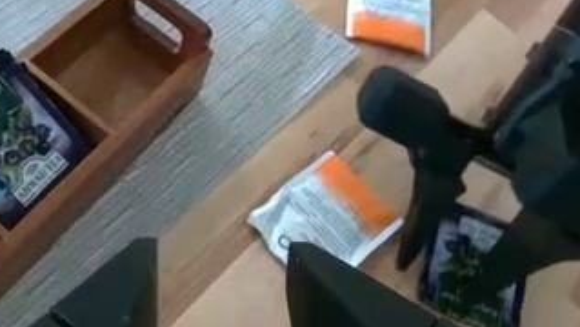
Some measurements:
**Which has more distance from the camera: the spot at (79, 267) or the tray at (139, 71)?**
the tray at (139, 71)

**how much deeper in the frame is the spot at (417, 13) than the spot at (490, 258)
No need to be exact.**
112 mm

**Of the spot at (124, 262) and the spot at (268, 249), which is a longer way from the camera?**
the spot at (268, 249)

